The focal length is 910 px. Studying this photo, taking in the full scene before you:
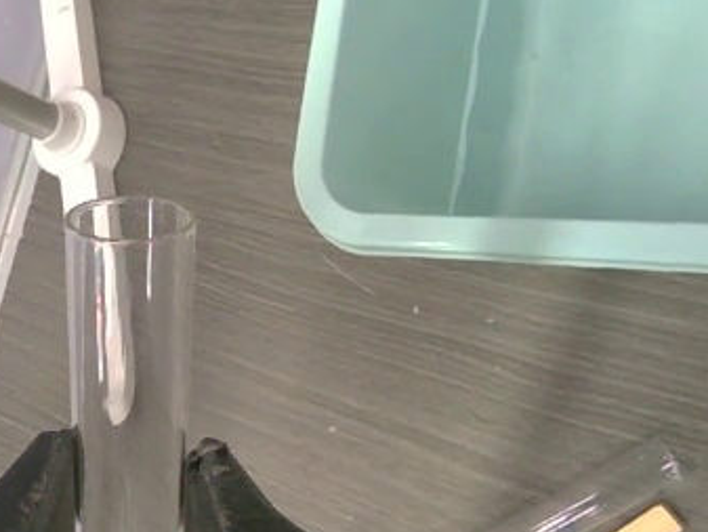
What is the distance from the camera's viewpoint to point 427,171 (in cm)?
39.5

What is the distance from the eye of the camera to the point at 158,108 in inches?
22.00

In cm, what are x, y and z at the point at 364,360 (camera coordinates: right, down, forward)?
(0.3, 4.8, 46.7)

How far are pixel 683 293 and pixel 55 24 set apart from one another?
41.0cm

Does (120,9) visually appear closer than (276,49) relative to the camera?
No

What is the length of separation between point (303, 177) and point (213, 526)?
23.6 centimetres

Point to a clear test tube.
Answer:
(131, 314)

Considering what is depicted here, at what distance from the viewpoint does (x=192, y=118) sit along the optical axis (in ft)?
1.790

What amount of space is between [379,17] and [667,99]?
140 mm

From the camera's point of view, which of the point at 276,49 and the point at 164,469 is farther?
the point at 276,49

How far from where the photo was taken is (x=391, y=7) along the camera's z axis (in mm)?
363

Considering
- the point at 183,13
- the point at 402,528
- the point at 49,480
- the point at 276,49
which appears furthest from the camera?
the point at 183,13

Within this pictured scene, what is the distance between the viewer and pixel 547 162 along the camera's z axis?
0.443 metres

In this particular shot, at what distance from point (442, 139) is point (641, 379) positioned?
130 millimetres

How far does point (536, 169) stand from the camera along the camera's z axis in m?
0.444

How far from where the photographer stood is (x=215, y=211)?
52.6 centimetres

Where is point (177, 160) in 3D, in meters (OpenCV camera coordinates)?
(-0.106, -0.063, 0.544)

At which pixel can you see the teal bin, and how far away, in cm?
[631, 242], 28.0 cm

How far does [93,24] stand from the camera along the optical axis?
59.7 centimetres
